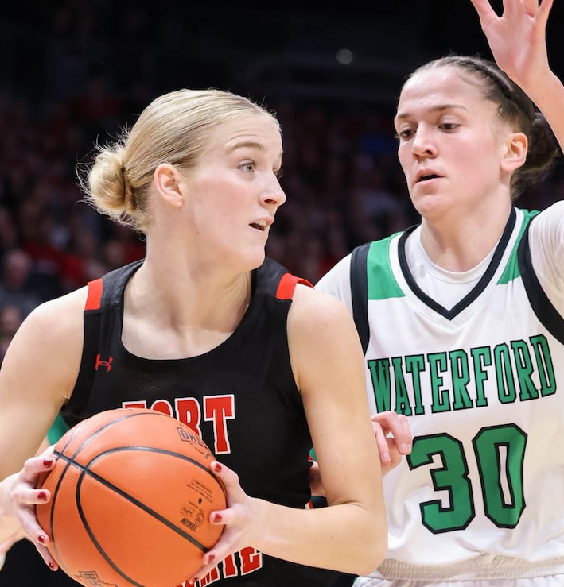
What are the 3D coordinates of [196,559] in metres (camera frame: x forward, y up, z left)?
(2.17, -0.52, 0.17)

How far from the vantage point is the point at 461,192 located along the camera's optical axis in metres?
3.41

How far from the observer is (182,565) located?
2.18 metres

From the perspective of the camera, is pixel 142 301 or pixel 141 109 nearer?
pixel 142 301

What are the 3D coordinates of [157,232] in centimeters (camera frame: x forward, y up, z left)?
(281, 15, 31)

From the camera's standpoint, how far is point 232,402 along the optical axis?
2.63 meters

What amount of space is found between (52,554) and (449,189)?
169cm

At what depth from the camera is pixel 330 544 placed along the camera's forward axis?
244cm

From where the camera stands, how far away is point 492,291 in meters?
3.39

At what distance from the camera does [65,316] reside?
8.81ft

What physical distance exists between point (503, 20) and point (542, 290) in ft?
2.62

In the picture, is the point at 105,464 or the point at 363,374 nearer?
the point at 105,464

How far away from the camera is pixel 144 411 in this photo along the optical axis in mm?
2376

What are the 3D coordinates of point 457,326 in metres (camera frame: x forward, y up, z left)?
(3.37, -0.10, -0.53)

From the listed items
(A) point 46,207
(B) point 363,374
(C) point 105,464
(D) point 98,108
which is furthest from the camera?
(D) point 98,108

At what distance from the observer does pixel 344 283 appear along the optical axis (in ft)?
11.7

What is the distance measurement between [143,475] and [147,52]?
12.7 m

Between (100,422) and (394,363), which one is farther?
(394,363)

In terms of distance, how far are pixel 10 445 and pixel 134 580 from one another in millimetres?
578

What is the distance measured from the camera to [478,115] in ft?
11.4

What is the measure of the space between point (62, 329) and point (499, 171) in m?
1.56

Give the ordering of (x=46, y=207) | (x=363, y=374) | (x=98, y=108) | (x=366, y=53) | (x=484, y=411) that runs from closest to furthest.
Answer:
(x=363, y=374) < (x=484, y=411) < (x=46, y=207) < (x=98, y=108) < (x=366, y=53)

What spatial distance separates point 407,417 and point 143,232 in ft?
3.19
